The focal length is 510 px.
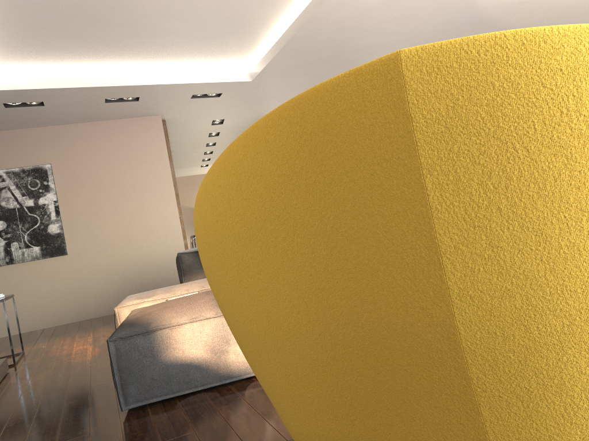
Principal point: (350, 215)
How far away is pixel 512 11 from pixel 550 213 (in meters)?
5.08

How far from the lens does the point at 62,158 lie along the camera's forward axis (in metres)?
6.44

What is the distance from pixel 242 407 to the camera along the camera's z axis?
226 centimetres

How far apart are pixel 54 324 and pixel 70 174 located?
1.90m

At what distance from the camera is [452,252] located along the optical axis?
77 centimetres

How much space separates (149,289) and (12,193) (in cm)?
200

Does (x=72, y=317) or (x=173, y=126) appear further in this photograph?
(x=173, y=126)

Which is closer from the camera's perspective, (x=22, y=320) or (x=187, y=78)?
(x=187, y=78)

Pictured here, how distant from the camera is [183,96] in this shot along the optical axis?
6130 millimetres

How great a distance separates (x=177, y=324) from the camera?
2516mm

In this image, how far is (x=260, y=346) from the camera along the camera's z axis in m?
1.09

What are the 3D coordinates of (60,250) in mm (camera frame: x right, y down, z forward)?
(-3635, 442, 6352)

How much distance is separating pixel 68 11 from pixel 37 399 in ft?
9.35

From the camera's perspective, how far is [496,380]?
81cm

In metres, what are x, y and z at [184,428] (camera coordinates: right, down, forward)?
(-0.70, 0.90, 2.14)

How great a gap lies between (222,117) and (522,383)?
24.1 ft

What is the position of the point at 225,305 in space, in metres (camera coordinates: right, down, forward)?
(-0.29, 0.21, 1.17)

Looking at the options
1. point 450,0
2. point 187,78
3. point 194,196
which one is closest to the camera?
point 450,0

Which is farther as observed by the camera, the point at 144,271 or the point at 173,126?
the point at 173,126

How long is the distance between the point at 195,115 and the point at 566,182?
705cm

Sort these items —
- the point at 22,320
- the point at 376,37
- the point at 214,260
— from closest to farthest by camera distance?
the point at 214,260, the point at 376,37, the point at 22,320

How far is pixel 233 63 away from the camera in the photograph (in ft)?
19.1

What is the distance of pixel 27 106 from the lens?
548 centimetres
